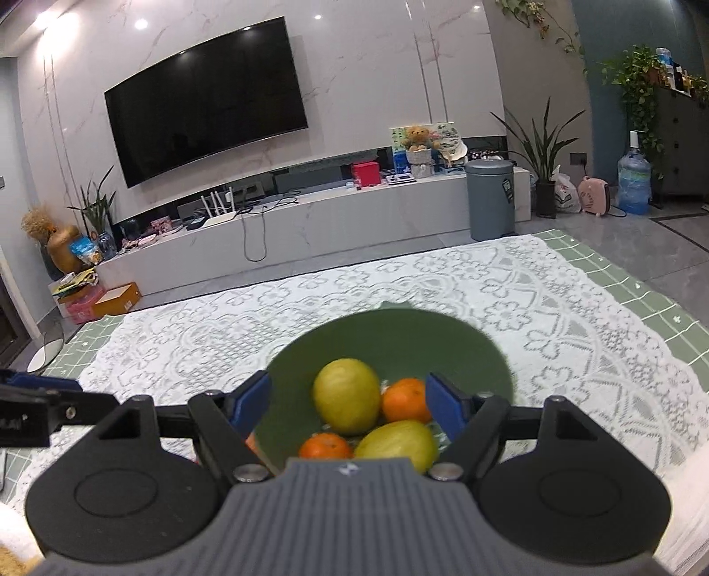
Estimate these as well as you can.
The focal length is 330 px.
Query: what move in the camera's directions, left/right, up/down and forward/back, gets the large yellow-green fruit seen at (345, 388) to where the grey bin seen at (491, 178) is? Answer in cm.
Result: 66.8 centimeters to the right, 63.9 centimeters up, 112.8 centimeters forward
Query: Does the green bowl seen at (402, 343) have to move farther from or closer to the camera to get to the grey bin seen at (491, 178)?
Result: farther
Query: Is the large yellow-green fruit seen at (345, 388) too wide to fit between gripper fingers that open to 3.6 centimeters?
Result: yes
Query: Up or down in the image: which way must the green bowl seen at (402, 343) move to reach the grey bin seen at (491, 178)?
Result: up
